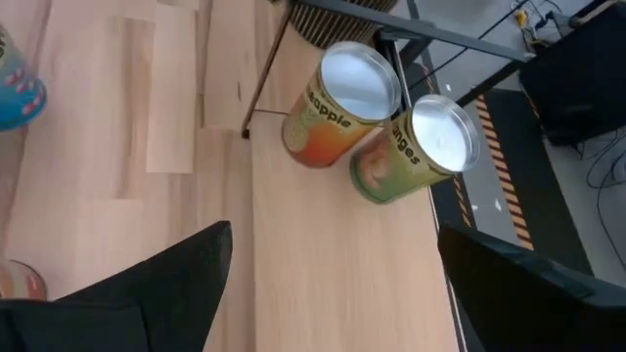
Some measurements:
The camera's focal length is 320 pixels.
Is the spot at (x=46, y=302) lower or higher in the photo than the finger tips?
Lower.

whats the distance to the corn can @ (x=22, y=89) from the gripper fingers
~29.2 cm.

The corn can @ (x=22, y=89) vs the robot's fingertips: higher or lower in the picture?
Higher.

